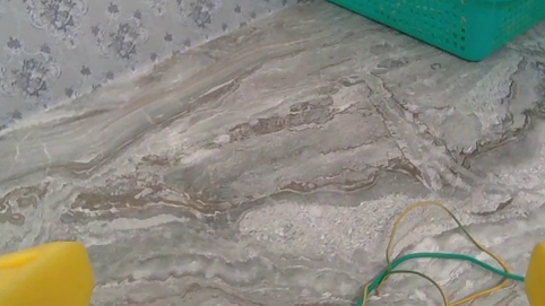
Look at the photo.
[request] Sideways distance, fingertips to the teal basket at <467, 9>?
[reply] About 6.8in right, I think.
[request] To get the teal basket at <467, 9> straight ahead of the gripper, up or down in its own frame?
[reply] Go down.
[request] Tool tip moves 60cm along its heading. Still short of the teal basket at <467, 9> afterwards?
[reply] no
